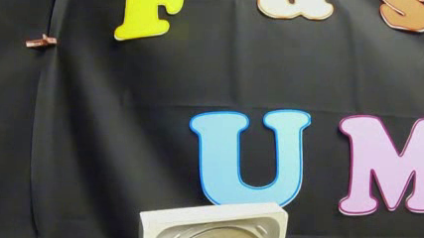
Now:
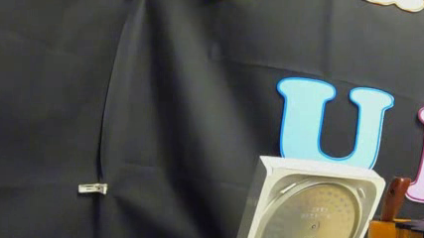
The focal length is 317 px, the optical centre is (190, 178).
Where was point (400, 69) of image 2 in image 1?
[314, 83]
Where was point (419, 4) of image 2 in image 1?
[327, 10]
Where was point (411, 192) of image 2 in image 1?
[345, 207]
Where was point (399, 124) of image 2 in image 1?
[321, 140]
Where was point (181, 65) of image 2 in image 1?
[94, 116]
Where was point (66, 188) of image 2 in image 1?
out of view
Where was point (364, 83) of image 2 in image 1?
[278, 105]
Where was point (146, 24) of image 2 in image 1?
[60, 78]
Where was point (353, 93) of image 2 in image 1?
[268, 118]
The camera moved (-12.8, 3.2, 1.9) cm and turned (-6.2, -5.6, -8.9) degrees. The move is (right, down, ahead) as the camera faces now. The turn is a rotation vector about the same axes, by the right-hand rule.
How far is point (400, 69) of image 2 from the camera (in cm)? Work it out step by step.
In image 1: (314, 83)
Lens distortion: too large to triangulate
Depth ≈ 70.8 cm
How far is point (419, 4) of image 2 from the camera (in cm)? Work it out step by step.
In image 1: (327, 10)
Lens distortion: too large to triangulate
Depth ≈ 65.0 cm
